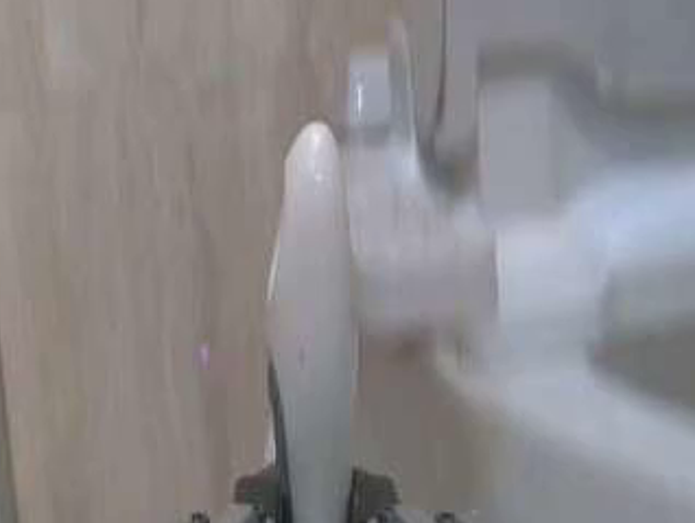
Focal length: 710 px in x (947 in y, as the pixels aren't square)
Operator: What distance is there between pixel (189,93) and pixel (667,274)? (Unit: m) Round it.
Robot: 0.45 m
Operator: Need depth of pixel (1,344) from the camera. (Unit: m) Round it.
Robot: 0.65 m
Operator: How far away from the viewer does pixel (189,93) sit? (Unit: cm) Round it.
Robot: 70 cm
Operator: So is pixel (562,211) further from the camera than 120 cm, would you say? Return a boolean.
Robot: false
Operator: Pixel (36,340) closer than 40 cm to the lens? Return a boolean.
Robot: false
